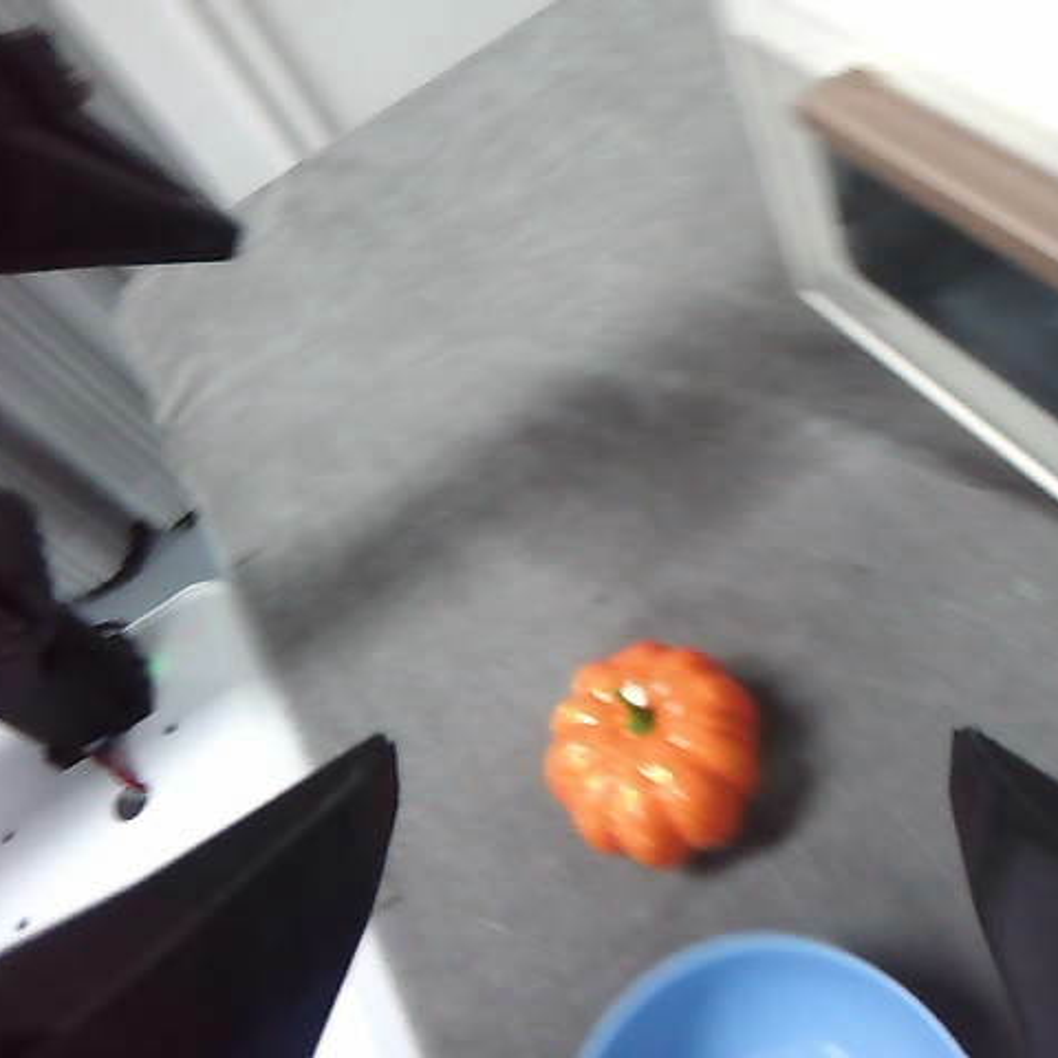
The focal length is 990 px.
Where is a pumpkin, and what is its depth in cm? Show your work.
Pixel: (651, 761)
Endpoints: (551, 716), (759, 789)
Span in pixels = sqrt((759 - 551)^2 + (789 - 716)^2) = 220 px
Physical span ≈ 8.5 cm
Distance = focal length * physical span / span in pixels = 990 * 8.5 / 220 = 38.2 cm
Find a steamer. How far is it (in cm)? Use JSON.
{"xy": [1052, 245], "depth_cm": 25.6}
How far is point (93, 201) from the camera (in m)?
0.271
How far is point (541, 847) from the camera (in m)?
0.412
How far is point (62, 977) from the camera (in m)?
0.073
